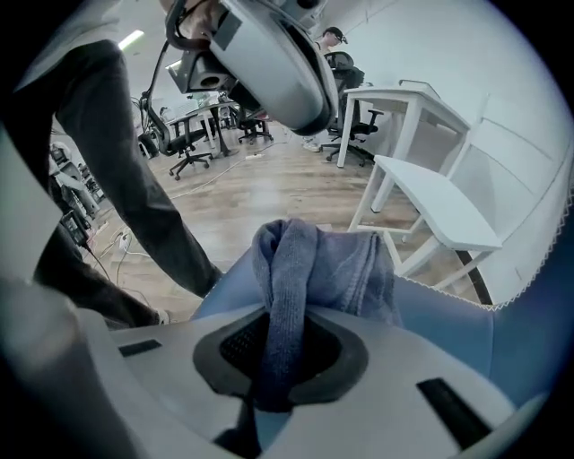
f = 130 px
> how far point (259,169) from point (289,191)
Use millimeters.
514 mm.
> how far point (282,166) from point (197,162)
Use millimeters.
1280 mm.
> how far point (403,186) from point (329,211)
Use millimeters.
597 mm.
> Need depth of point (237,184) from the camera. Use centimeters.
110.2 cm.
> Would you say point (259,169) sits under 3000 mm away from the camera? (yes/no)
Yes.
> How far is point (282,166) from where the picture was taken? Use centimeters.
132.5 cm.
